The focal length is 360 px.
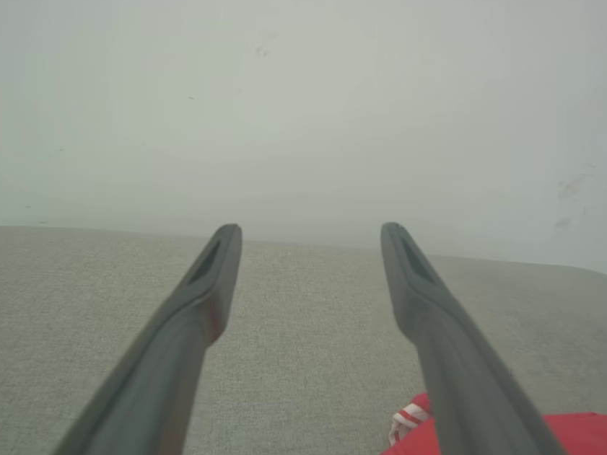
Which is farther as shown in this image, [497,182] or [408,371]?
[497,182]

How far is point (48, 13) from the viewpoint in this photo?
523 mm

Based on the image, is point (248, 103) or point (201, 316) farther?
point (248, 103)

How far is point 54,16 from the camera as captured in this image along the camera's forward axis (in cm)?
52.6

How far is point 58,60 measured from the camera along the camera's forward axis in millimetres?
554

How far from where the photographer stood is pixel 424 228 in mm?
768

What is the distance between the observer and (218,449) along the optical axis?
23.5cm

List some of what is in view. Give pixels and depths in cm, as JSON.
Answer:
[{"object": "garment", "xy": [592, 444], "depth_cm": 25.7}]

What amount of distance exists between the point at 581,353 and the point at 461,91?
48.9 centimetres

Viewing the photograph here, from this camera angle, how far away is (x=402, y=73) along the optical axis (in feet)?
2.033

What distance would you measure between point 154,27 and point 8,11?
0.212 m

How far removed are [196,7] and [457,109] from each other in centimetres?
49.9

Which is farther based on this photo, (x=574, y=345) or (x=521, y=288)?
(x=521, y=288)

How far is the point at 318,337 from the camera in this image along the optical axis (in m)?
0.337

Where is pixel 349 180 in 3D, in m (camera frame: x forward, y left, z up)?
(0.699, -0.093, 0.096)

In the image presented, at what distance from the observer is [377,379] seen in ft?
0.989

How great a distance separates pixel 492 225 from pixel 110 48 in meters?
0.827

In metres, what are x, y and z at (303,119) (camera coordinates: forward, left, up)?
(0.636, -0.001, 0.199)
